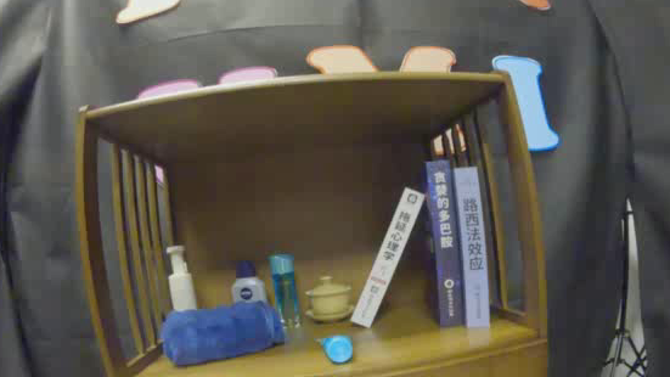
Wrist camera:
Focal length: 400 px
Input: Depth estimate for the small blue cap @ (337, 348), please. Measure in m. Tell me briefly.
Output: Looks like 0.426 metres.
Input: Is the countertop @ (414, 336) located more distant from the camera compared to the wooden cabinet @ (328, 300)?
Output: No
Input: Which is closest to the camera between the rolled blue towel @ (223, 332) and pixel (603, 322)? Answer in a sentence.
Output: It's the rolled blue towel @ (223, 332).
